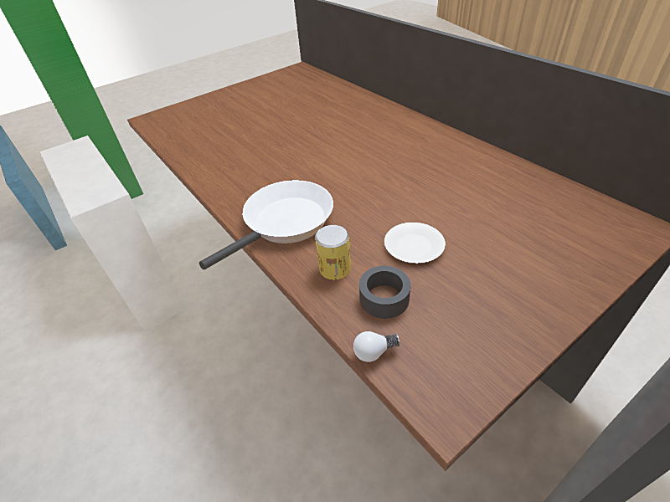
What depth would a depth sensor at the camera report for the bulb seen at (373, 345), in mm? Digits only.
764
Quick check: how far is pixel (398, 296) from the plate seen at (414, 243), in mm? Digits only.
219
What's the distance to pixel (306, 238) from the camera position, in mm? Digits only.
1058
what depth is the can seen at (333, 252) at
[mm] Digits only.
890
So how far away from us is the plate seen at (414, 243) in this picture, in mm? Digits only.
1022
